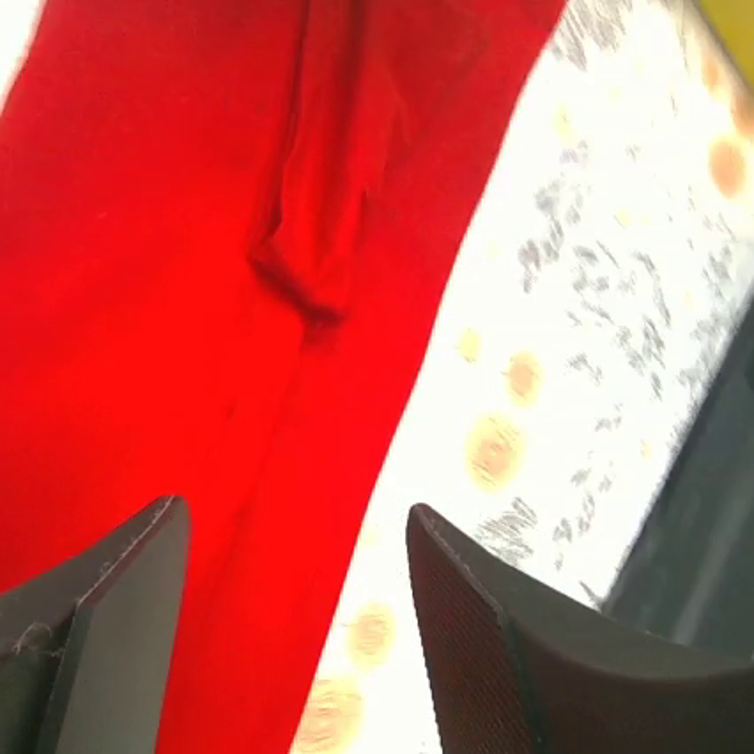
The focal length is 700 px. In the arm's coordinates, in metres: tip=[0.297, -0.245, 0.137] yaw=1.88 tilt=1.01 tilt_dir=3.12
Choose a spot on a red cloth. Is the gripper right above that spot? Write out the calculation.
Red cloth: pixel (176, 292)
Going straight down, the gripper lands at: (140, 493)
Offset right in the image ≈ 0.012 m
Offset up in the image ≈ 0.076 m
Image right, in the arm's axes = (cos(yaw), sin(yaw)) = (cos(1.88), sin(1.88)) = (-0.304, 0.953)
Image up, in the arm's axes = (-sin(yaw), cos(yaw)) = (-0.953, -0.304)
Move = offset right × image right + offset up × image up = 0.012 × (-0.304, 0.953) + 0.076 × (-0.953, -0.304) = (-0.076, -0.012) m
Target = tip + move = (0.297, -0.245) + (-0.076, -0.012) = (0.221, -0.257) m
Distance to move = √((-0.076)² + (-0.012)²) = 0.077 m
Lined up (within 0.02 m)? 0.077 ≥ 0.02, so no
